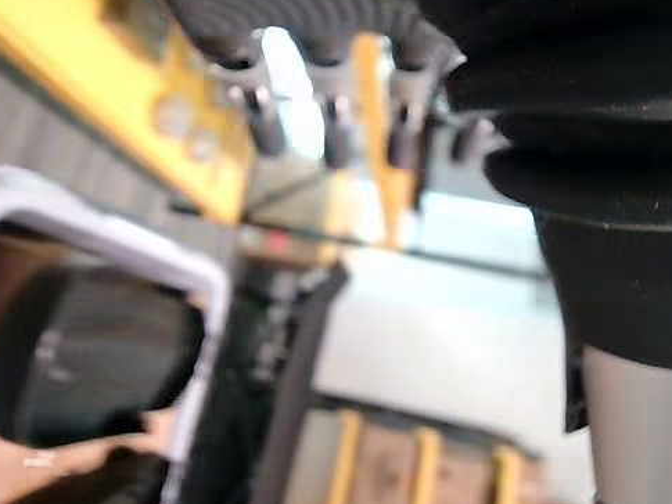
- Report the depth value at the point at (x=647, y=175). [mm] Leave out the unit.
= 59
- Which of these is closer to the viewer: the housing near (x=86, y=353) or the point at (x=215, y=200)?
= housing near (x=86, y=353)
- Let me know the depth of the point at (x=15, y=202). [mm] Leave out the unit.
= 293
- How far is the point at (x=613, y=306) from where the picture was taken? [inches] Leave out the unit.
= 3.2
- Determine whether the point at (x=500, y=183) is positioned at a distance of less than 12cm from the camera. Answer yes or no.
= Yes.
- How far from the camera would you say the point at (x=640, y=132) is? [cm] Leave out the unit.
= 5.8
